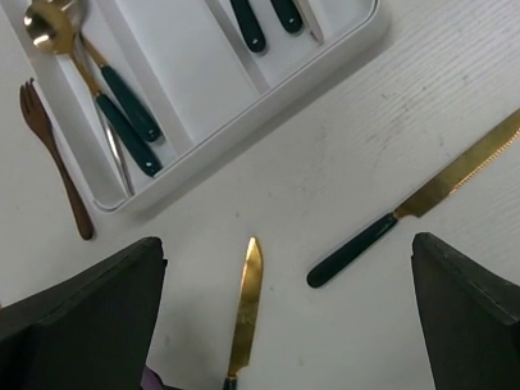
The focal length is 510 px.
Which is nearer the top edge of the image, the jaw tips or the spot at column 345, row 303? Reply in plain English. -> The jaw tips are nearer the top of the image than the spot at column 345, row 303.
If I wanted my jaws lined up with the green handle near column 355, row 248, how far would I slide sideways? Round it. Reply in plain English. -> The lateral offset of the green handle near column 355, row 248 from the gripper fingertips is 4 cm to the right.
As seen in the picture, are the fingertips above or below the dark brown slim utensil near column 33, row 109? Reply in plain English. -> The fingertips appear below the dark brown slim utensil near column 33, row 109 in the picture.
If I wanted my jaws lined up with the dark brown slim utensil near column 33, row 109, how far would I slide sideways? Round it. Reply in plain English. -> The lateral offset of the dark brown slim utensil near column 33, row 109 from the gripper fingertips is 24 cm to the left.
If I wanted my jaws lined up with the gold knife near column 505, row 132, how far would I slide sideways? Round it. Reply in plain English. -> The lateral offset of the gold knife near column 505, row 132 from the gripper fingertips is 14 cm to the right.
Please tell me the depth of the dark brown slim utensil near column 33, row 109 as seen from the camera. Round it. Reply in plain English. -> From the look of it, the dark brown slim utensil near column 33, row 109 is 46 cm from the camera.
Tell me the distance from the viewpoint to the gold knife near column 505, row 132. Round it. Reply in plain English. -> The scene depth at the gold knife near column 505, row 132 is 33 cm.
